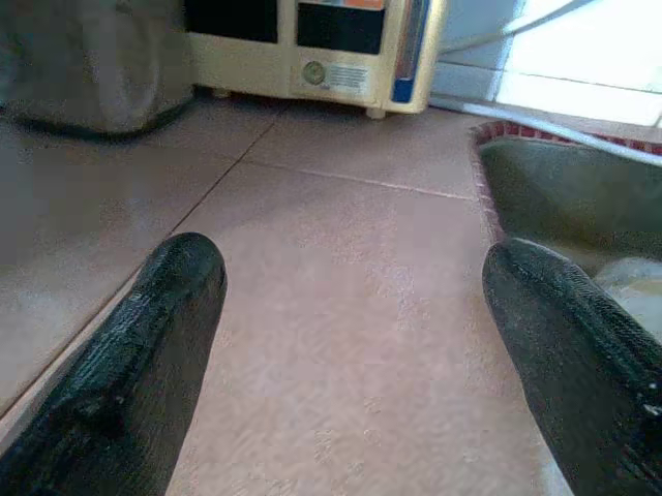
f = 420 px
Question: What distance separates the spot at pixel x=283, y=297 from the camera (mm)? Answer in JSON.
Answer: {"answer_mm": 201}

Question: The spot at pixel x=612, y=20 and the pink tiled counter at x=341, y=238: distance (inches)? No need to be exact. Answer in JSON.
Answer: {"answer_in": 17}

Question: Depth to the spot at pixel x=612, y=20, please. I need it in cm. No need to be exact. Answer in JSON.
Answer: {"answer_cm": 45}

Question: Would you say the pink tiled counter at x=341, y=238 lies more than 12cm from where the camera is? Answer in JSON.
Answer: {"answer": true}

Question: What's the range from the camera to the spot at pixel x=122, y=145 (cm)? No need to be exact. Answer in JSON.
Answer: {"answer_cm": 31}

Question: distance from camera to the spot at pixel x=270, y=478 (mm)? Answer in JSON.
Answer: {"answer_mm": 134}

